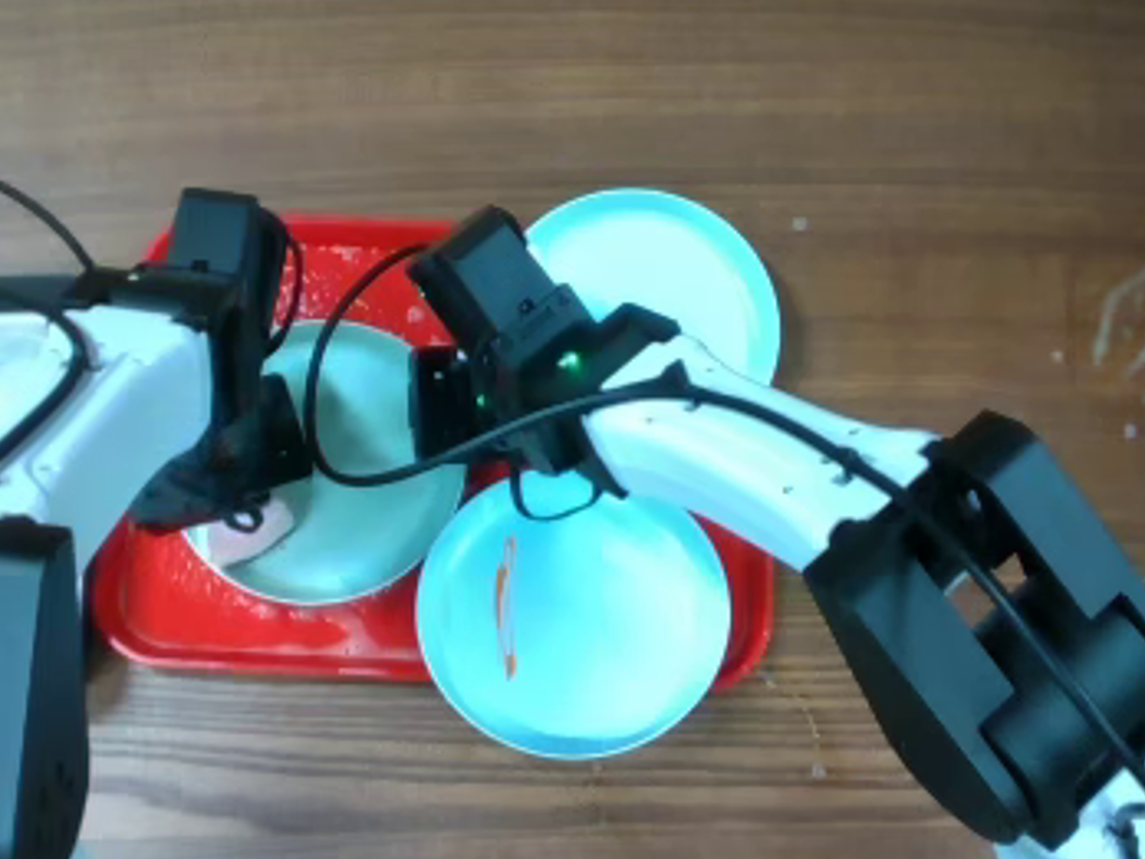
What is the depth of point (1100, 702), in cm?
51.3
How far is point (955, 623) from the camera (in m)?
0.500
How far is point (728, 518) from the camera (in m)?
0.615
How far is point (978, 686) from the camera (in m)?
0.502
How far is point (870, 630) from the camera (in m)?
0.493
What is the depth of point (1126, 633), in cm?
51.7
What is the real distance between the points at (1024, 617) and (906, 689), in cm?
6.0
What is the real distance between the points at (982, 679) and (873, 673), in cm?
3.6
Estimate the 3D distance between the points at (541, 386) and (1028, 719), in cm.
27.1
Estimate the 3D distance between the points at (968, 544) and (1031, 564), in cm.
2.8
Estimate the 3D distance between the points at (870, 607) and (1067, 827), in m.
0.120
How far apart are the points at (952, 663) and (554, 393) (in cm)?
24.0
